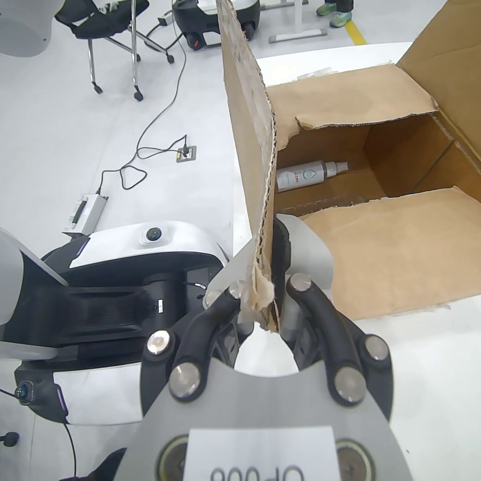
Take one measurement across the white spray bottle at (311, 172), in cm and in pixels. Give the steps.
Actual size ~ 3.8 cm
Edge pixels: (310, 163), (314, 184)
Size in the image = sqrt((314 - 310)**2 + (184 - 163)**2) = 21 px
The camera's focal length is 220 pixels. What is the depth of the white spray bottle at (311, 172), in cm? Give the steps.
Depth = focal length * actual size / size in the image = 220 * 3.8 / 21 = 39.8 cm
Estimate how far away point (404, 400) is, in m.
0.261
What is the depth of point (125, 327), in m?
0.656
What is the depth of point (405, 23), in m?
1.677
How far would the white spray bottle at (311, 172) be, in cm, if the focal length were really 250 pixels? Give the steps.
Depth = focal length * actual size / size in the image = 250 * 3.8 / 21 = 45.2 cm
